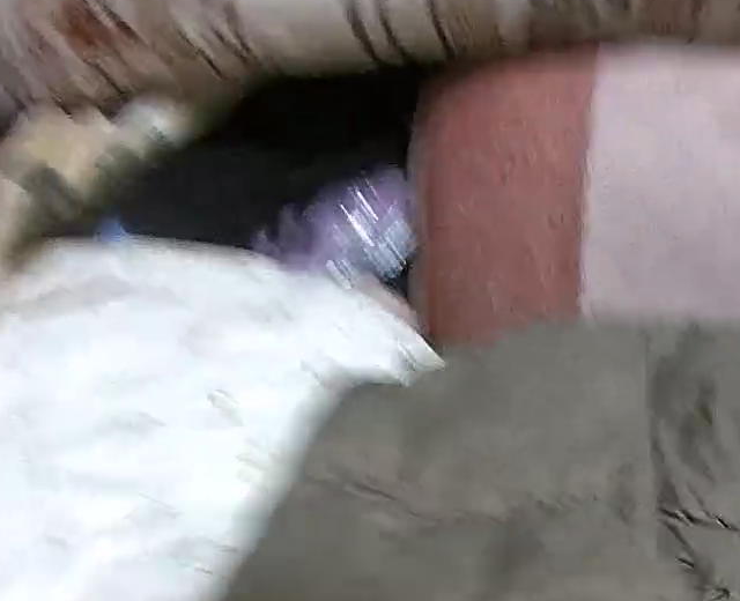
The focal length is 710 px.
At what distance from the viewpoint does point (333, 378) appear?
383mm

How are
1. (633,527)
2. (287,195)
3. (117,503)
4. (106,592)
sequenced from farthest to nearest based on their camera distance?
(287,195) > (117,503) > (106,592) > (633,527)

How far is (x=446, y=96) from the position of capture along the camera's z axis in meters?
0.42

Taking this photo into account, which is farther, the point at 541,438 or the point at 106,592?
the point at 106,592

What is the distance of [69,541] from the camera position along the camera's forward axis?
12.07 inches

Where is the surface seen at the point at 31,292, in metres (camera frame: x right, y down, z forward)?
(-0.241, -0.021, 0.466)

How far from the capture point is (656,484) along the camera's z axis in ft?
0.57

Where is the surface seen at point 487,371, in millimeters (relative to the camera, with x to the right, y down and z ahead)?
(39, 24, 237)

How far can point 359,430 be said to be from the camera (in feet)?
0.78

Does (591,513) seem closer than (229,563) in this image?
Yes

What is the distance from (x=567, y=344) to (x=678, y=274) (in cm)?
14.9

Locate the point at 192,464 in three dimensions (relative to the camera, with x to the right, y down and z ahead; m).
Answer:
(-0.089, 0.074, 0.337)

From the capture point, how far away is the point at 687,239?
0.34 metres

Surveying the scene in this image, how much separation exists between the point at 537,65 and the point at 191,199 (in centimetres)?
23.9

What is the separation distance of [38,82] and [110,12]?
0.281 feet

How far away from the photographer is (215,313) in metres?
0.42

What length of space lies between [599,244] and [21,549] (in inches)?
13.04

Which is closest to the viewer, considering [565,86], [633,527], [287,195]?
[633,527]

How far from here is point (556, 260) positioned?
37.5cm

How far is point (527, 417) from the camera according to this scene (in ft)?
0.69

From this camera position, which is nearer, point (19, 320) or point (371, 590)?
point (371, 590)

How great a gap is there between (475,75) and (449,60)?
1.9 centimetres

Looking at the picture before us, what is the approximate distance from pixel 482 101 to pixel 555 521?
0.933ft
